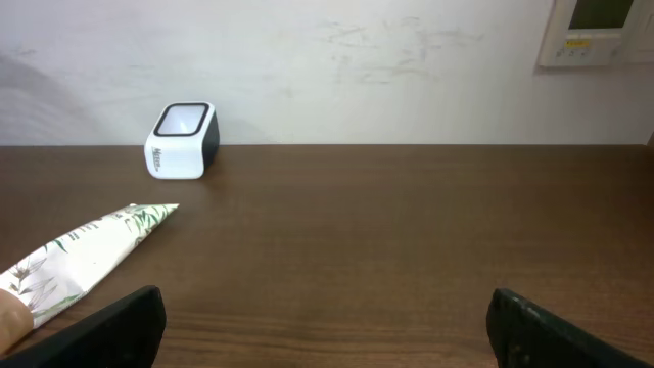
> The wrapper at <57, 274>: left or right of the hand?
Left.
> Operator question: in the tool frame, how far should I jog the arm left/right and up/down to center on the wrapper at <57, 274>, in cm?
Left 25.3cm and down 13.7cm.
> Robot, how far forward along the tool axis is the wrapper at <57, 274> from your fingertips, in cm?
17.3cm.
